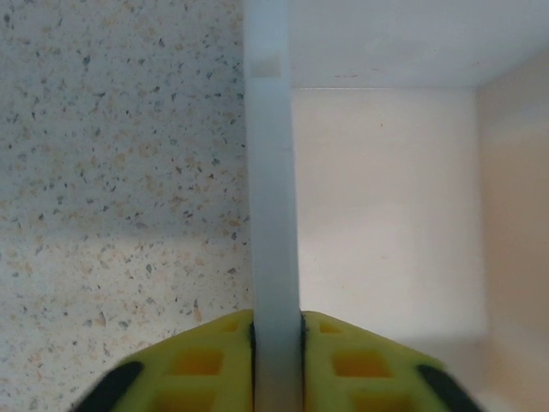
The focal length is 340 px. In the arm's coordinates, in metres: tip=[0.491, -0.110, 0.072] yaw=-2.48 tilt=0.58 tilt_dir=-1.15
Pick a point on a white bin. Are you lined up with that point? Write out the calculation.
White bin: pixel (420, 103)
Spot straight below the gripper: (279, 328)
Error right in the picture: about 0.073 m
Error up in the picture: about 0.087 m
Picture right, in the arm's axes = (cos(yaw), sin(yaw)) = (cos(-2.48), sin(-2.48)) = (-0.789, -0.614)
Picture up, in the arm's axes = (-sin(yaw), cos(yaw)) = (0.614, -0.789)
Move = error right * picture right + error up * picture up = 0.073 * (-0.789, -0.614) + 0.087 * (0.614, -0.789) = (-0.004, -0.113) m
New position = tip + move = (0.491, -0.110) + (-0.004, -0.113) = (0.487, -0.223) m
Length of the move = sqrt((-0.004)^2 + (-0.113)^2) = 0.113 m
Lined up (within 0.02 m)? 0.113 >= 0.02, so no
